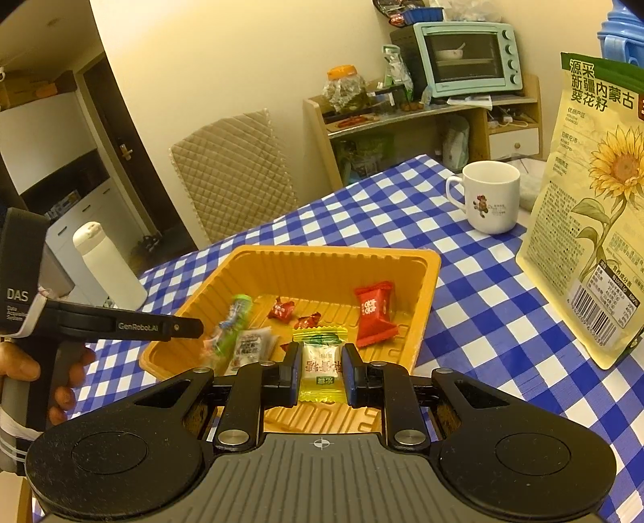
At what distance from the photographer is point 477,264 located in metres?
0.34

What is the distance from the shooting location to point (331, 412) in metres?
0.26

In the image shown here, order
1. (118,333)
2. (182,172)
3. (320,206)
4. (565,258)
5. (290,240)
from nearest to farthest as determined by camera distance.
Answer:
1. (118,333)
2. (565,258)
3. (290,240)
4. (320,206)
5. (182,172)

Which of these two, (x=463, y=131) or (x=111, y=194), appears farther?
(x=111, y=194)

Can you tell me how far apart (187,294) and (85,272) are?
7.184 ft

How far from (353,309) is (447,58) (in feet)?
3.43

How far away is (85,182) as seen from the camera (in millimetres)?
2111

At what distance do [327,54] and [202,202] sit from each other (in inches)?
32.38

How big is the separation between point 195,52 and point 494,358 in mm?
1406

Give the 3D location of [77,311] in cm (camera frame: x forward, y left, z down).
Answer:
(13.3, 14.4, 1.9)

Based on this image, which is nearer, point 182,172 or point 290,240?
point 290,240

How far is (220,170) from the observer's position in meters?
1.10

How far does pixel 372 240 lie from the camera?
0.44 metres

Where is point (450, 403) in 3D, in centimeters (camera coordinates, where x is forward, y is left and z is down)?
(6.9, -3.4, 3.3)

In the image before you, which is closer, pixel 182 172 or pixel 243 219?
pixel 182 172

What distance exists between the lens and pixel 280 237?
531 mm

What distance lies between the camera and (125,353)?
405 mm

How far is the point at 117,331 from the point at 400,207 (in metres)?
0.45

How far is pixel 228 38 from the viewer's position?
90.4 centimetres

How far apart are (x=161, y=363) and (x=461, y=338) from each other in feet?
1.06

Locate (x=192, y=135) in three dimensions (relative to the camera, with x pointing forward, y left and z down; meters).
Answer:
(1.016, 0.510, -0.564)

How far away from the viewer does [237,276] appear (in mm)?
397

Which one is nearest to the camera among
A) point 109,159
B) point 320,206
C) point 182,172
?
point 320,206
